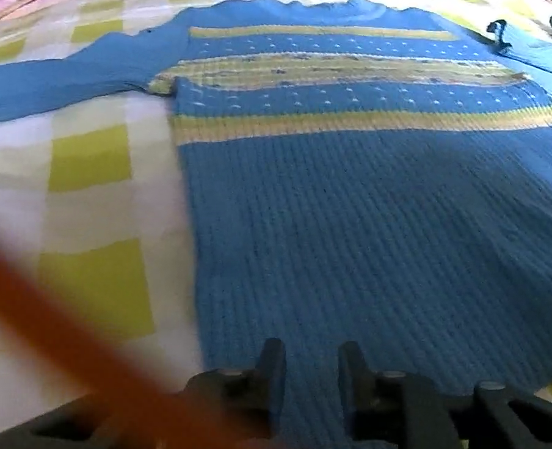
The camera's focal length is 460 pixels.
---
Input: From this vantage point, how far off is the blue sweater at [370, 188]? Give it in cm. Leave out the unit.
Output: 26.3
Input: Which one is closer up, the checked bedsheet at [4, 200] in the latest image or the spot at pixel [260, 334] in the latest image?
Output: spot at pixel [260, 334] in the latest image
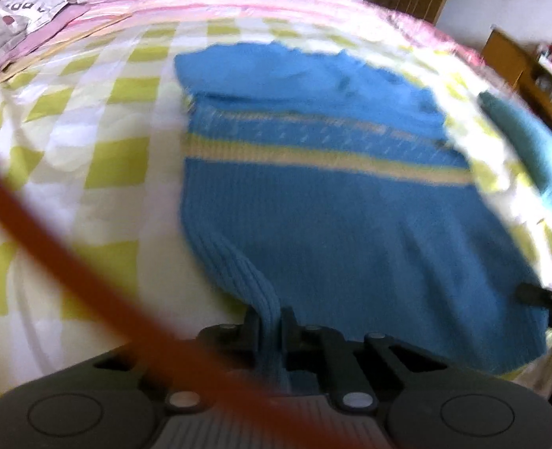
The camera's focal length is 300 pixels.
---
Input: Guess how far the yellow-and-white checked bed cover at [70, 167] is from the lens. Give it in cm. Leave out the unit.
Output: 21.2
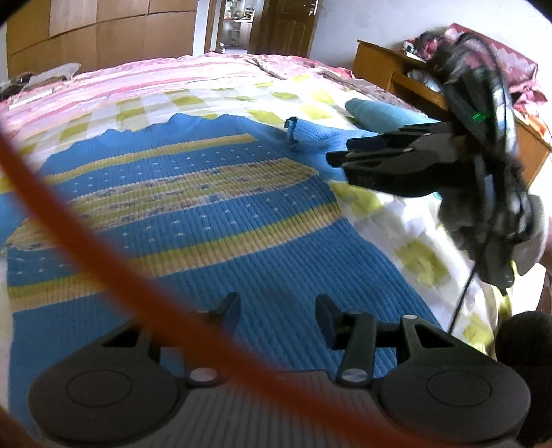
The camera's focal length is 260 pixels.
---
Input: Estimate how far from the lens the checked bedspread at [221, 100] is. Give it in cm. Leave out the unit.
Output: 44.3
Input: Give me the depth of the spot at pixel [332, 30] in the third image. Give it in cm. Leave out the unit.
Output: 179.2
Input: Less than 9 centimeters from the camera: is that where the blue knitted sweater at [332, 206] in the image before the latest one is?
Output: no
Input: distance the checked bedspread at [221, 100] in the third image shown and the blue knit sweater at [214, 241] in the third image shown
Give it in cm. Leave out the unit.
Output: 36.6
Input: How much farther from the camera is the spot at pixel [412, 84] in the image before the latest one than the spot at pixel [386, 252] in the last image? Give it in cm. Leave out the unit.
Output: 16.6
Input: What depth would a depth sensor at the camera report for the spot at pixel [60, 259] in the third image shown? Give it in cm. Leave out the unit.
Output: 16.2
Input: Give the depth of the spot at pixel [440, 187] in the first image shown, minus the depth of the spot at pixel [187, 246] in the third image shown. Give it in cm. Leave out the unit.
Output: 6.7
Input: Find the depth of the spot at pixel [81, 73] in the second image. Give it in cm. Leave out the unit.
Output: 30.1
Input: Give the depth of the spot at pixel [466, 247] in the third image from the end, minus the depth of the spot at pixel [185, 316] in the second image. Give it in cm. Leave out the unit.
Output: 6.7
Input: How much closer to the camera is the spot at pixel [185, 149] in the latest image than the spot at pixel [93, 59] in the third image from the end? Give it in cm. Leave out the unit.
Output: 5.4
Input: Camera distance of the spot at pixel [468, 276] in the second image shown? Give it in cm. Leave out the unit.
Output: 21.9
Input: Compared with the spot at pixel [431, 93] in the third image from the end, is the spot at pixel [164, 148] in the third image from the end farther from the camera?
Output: no
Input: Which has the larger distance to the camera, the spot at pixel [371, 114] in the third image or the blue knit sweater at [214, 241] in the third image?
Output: spot at pixel [371, 114] in the third image
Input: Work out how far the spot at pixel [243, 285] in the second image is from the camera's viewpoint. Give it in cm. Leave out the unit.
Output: 16.6
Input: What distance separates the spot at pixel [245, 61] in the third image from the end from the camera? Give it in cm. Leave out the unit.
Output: 36.5
